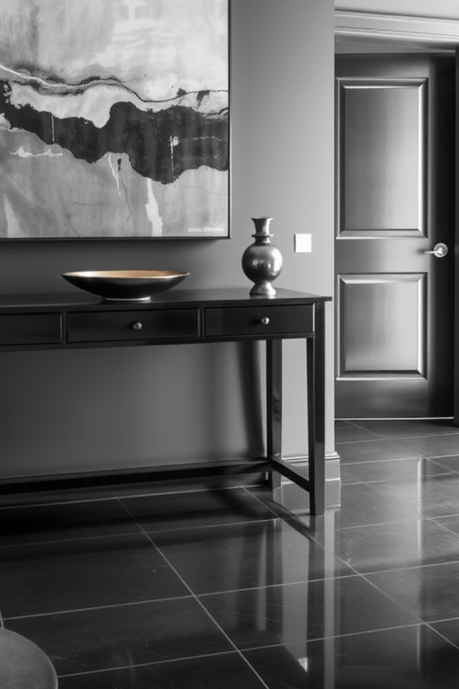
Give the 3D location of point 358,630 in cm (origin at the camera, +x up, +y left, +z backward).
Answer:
(-81, -36, -270)

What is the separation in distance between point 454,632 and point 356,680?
43cm

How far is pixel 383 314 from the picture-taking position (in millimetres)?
5277

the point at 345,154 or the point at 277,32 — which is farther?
the point at 345,154

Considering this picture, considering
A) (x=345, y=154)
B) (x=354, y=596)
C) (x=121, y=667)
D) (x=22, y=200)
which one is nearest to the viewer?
(x=121, y=667)

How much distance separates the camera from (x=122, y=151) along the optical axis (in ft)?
12.2

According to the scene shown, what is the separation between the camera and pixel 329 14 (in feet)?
13.3

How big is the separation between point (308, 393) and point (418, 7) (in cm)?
238

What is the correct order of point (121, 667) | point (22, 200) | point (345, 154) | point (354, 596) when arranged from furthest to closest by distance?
point (345, 154)
point (22, 200)
point (354, 596)
point (121, 667)

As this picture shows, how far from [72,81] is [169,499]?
1.78 meters

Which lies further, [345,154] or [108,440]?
[345,154]

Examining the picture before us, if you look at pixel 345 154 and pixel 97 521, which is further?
pixel 345 154

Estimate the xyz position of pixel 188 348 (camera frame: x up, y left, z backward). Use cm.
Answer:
(-1, 18, -395)

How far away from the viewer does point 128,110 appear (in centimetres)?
372

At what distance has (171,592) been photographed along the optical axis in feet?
9.69

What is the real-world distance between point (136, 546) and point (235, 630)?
2.54ft

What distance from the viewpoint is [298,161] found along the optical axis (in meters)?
4.06

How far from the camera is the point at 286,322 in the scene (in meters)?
3.60

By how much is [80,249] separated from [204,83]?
34.9 inches

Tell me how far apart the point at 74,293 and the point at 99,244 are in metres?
0.26

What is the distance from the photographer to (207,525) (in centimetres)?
363

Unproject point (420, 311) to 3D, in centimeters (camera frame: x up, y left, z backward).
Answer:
(20, -108, -532)

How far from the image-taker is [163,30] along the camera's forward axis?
3.75 meters
